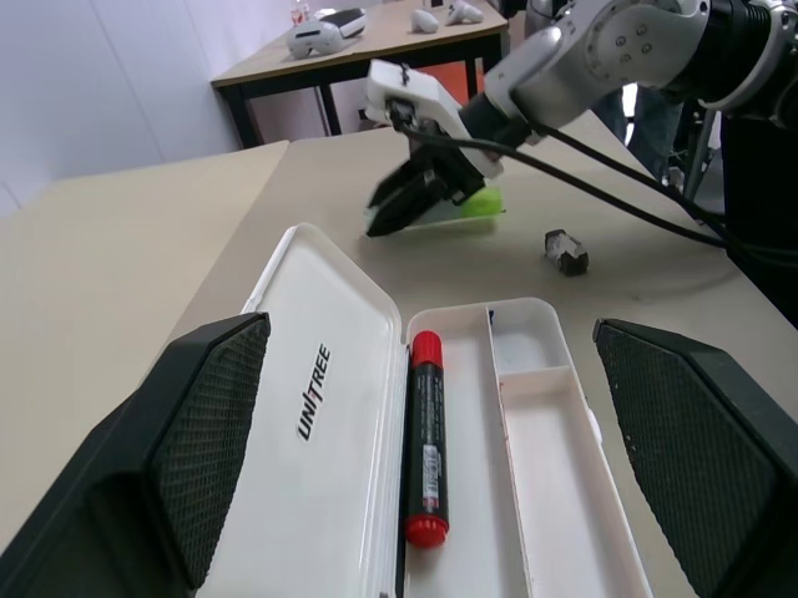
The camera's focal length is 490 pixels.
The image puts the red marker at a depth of 212 mm.
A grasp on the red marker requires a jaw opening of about 17 mm.
